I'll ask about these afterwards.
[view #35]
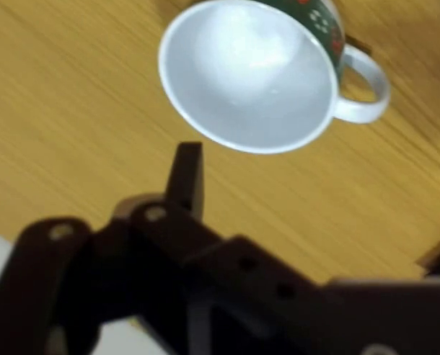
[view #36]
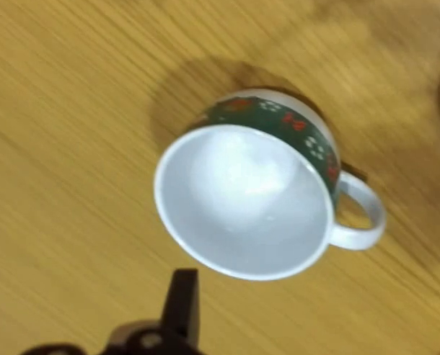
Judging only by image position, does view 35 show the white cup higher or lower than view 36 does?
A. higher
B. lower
A.
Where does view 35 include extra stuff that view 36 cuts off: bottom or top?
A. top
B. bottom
B.
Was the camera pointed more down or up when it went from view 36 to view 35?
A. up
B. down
B.
